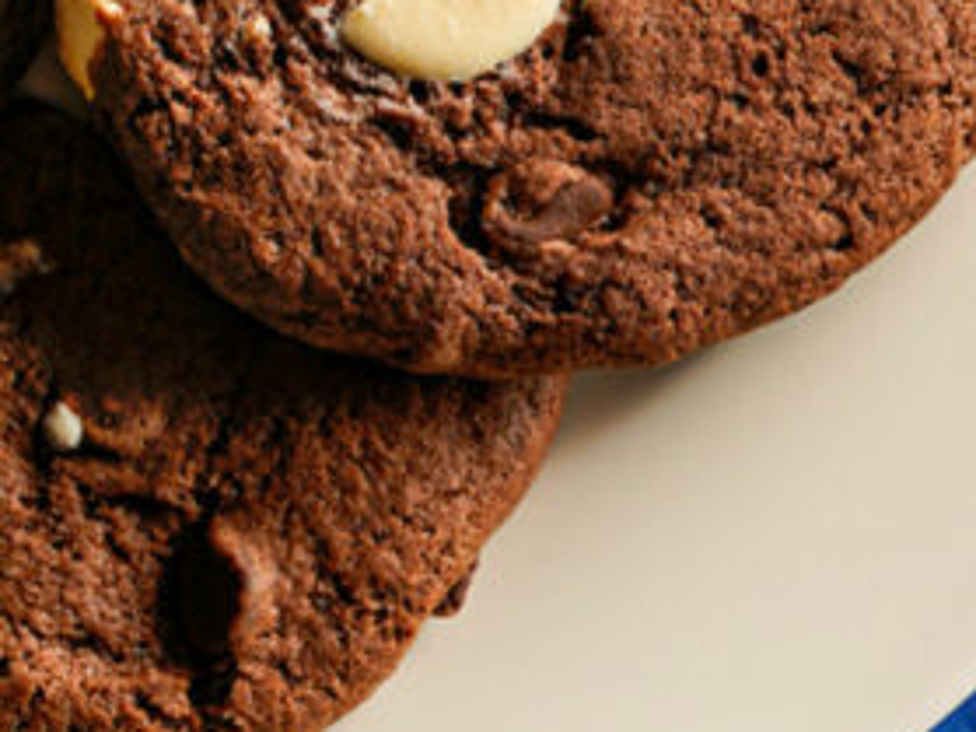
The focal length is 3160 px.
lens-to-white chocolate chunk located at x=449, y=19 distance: 23.9cm
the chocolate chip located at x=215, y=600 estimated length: 1.5cm
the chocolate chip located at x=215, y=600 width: 0.8cm
